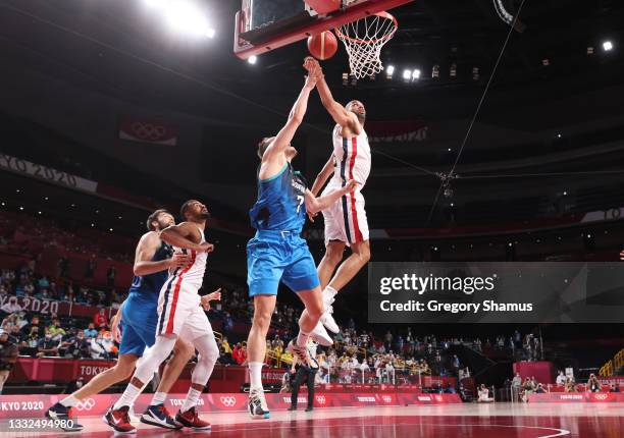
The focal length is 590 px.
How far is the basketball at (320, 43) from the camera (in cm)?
596.1
